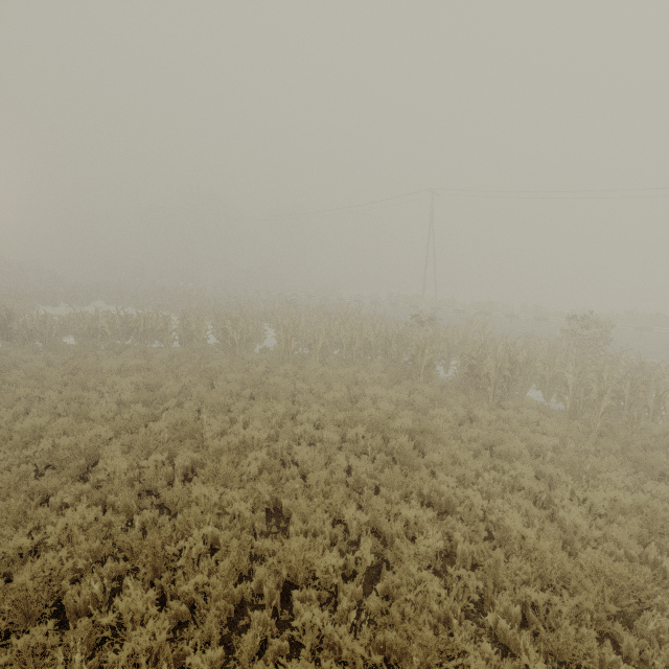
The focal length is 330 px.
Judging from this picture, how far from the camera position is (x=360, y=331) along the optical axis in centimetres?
1622

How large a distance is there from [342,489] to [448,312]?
1061 inches

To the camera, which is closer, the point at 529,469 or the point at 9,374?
the point at 529,469

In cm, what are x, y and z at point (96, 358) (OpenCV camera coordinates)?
(-1034, 102, 1455)

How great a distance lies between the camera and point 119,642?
405 cm

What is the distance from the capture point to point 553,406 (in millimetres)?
11805

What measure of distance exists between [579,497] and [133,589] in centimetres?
757

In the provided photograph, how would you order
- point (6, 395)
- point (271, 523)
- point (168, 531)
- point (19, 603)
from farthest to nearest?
point (6, 395)
point (271, 523)
point (168, 531)
point (19, 603)

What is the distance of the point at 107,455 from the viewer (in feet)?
23.9

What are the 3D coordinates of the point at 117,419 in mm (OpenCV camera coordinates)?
(-5421, 2129, 8359)

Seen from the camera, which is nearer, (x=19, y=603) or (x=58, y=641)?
(x=58, y=641)

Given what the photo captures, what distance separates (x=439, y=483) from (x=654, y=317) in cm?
2671

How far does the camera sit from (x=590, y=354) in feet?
45.2

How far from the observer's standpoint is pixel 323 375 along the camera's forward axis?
13.1 meters

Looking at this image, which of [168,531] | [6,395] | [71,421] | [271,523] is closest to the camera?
[168,531]

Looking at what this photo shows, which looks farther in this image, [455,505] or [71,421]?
[71,421]

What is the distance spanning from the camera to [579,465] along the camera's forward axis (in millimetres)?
7828

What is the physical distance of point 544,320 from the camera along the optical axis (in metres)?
25.4

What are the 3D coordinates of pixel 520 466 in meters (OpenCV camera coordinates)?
(4.00, 2.85, 7.20)

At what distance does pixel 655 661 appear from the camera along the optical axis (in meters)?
3.90

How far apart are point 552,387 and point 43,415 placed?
15.9m
